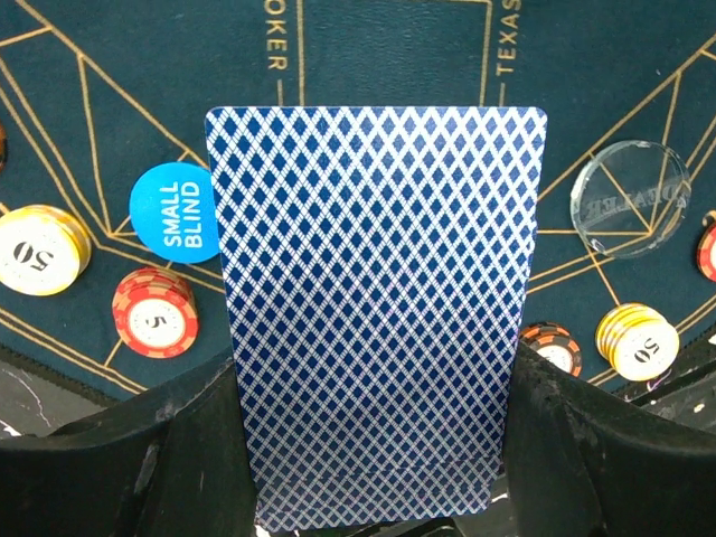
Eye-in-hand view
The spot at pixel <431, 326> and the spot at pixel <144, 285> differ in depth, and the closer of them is the spot at pixel <431, 326>.
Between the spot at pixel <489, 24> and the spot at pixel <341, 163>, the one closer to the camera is the spot at pixel <341, 163>.
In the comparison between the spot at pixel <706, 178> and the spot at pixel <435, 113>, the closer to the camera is the spot at pixel <435, 113>.
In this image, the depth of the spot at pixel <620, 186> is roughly 249 mm.
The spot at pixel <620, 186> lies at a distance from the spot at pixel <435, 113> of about 204 mm.
